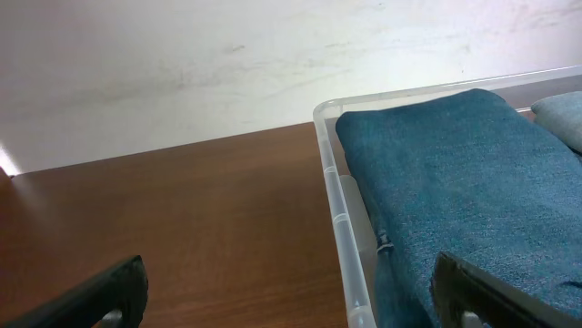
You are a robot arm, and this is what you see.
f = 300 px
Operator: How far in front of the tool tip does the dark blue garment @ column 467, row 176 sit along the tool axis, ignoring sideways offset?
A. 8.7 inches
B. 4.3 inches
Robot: B.
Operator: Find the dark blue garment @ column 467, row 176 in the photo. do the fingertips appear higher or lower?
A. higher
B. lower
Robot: B.
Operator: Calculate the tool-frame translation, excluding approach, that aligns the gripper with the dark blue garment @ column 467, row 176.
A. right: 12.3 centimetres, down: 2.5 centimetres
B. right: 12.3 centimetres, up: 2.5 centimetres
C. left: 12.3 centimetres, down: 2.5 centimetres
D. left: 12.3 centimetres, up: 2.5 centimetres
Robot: A.
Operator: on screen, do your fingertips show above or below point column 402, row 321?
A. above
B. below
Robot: A.
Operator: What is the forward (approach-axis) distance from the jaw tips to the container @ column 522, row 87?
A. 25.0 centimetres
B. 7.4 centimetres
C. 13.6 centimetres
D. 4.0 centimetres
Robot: A.
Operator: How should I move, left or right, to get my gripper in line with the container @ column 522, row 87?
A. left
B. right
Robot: B.
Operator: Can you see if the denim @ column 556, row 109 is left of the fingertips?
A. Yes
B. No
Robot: B.
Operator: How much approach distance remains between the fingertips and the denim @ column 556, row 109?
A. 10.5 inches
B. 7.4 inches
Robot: B.
